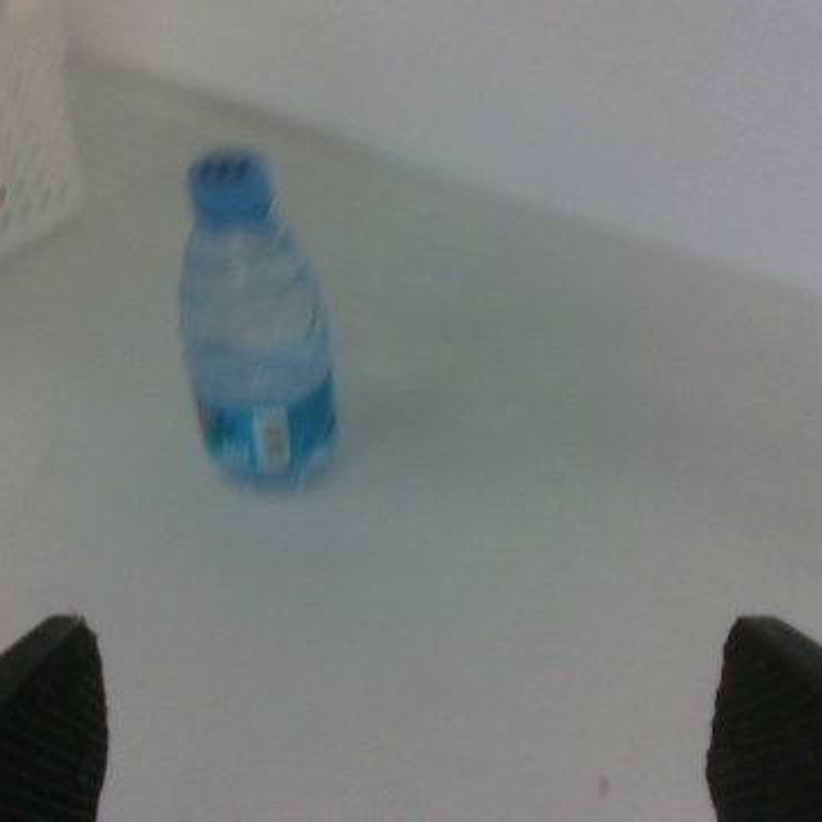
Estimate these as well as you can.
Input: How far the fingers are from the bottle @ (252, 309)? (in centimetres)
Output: The fingertips are 30.6cm from the bottle @ (252, 309).
